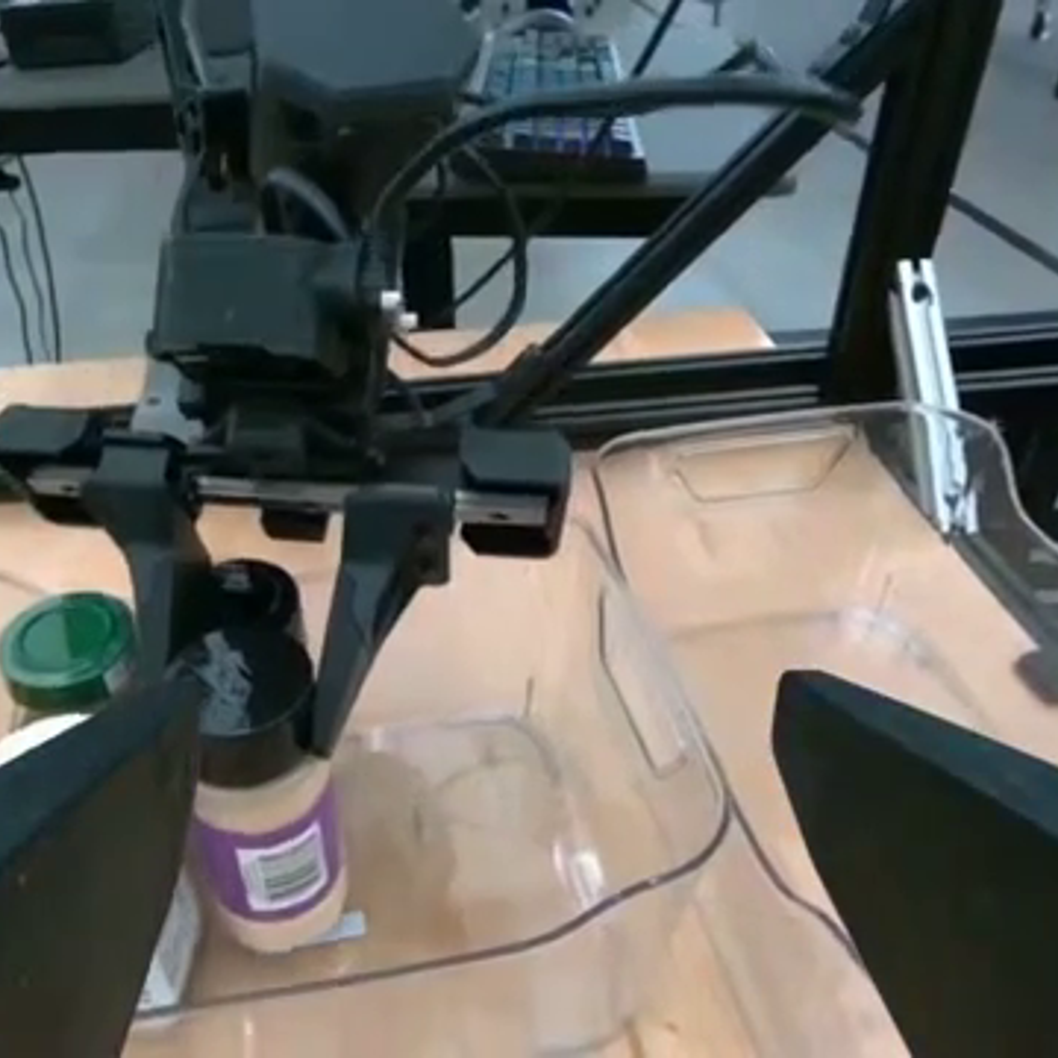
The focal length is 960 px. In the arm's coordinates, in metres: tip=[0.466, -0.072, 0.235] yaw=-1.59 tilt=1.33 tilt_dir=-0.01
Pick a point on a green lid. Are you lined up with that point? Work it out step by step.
Green lid: at (66, 639)
Going straight down, the gripper lands: below the image
Gap right in the image ≈ -0.121 m
Gap up in the image ≈ 0.157 m
Image right, in the arm's axes = (cos(yaw), sin(yaw)) = (cos(-1.59), sin(-1.59)) = (-0.019, -1.000)
Image up, in the arm's axes = (-sin(yaw), cos(yaw)) = (1.000, -0.019)
Move = gap right · image right + gap up · image up = -0.121 · (-0.019, -1.000) + 0.157 · (1.000, -0.019) = (0.159, 0.118) m
Target = tip + move = (0.466, -0.072) + (0.159, 0.118) = (0.625, 0.046) m
Length of the move = √(0.159² + 0.118²) = 0.198 m
Lined up (within 0.02 m)? 0.198 ≥ 0.02, so no
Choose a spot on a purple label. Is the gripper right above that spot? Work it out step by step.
Purple label: at (260, 862)
Going straight down, the gripper lands: below the image
Gap right in the image ≈ -0.059 m
Gap up in the image ≈ 0.109 m
Image right, in the arm's axes = (cos(yaw), sin(yaw)) = (cos(-1.59), sin(-1.59)) = (-0.019, -1.000)
Image up, in the arm's axes = (-sin(yaw), cos(yaw)) = (1.000, -0.019)
Move = gap right · image right + gap up · image up = -0.059 · (-0.019, -1.000) + 0.109 · (1.000, -0.019) = (0.110, 0.057) m
Target = tip + move = (0.466, -0.072) + (0.110, 0.057) = (0.576, -0.015) m
Length of the move = √(0.110² + 0.057²) = 0.124 m
Lined up (within 0.02 m)? 0.124 ≥ 0.02, so no
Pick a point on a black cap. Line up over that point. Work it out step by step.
Black cap: at (230, 612)
Going straight down, the gripper lands: below the image
Gap right in the image ≈ -0.066 m
Gap up in the image ≈ 0.157 m
Image right, in the arm's axes = (cos(yaw), sin(yaw)) = (cos(-1.59), sin(-1.59)) = (-0.019, -1.000)
Image up, in the arm's axes = (-sin(yaw), cos(yaw)) = (1.000, -0.019)
Move = gap right · image right + gap up · image up = -0.066 · (-0.019, -1.000) + 0.157 · (1.000, -0.019) = (0.158, 0.063) m
Target = tip + move = (0.466, -0.072) + (0.158, 0.063) = (0.624, -0.009) m
Length of the move = √(0.158² + 0.063²) = 0.170 m
Lined up already (within 0.02 m)? 0.170 ≥ 0.02, so no
